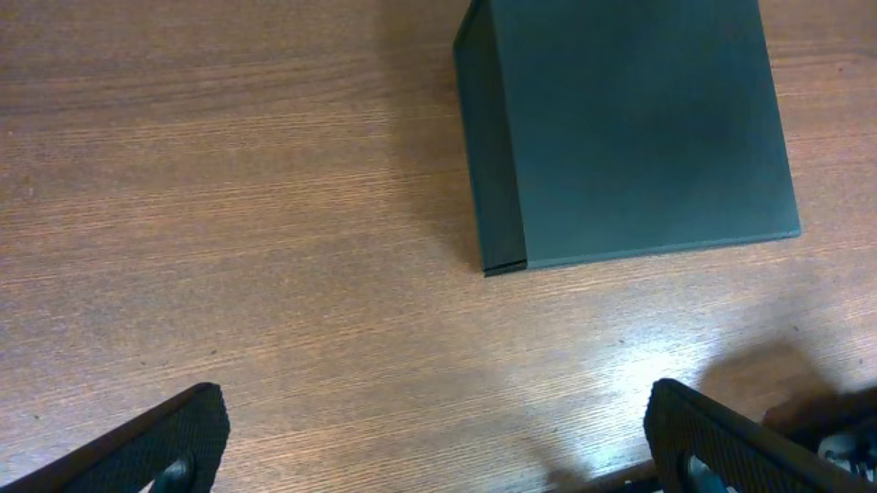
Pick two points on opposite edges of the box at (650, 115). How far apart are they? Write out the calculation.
Actual size: about 21.7 cm
Opposite edges: (466, 139), (776, 100)
Size in the image = sqrt((776 - 466)^2 + (139 - 100)^2) = 312 px
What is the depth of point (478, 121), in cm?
30.9
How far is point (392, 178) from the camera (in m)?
0.326
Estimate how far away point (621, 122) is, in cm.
27.6
